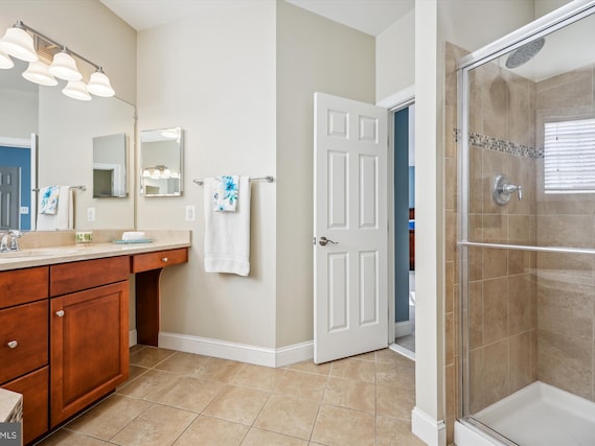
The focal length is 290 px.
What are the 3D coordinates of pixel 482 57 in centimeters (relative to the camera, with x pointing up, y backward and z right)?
(78, -143, 87)

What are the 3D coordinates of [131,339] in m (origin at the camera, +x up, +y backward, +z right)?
(-0.99, -2.41, -1.41)

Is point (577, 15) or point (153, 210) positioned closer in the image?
point (577, 15)

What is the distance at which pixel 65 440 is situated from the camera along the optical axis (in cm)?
134

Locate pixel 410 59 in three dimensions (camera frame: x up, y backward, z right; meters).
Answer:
(1.25, -2.28, 0.85)

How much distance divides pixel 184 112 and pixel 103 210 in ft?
3.32

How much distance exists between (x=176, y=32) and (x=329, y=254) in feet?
7.18

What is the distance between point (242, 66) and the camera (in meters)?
2.22

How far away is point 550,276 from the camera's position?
1.80 m

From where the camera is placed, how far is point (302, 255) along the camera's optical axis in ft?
7.44

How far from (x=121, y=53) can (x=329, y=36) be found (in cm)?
170

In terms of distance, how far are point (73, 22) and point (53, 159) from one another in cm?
99

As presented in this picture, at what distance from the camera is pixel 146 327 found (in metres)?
2.42

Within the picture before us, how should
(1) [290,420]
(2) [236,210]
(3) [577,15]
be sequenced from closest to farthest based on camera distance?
(3) [577,15] → (1) [290,420] → (2) [236,210]

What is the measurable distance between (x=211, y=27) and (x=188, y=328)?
2405mm

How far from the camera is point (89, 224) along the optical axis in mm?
2133

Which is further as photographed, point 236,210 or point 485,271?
point 236,210

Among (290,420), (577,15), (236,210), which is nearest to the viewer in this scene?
(577,15)

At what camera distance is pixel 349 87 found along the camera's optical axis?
8.07ft

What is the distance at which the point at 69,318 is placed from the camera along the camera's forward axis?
137 centimetres

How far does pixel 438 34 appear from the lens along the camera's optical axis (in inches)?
55.7

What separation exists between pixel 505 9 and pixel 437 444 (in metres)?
2.40
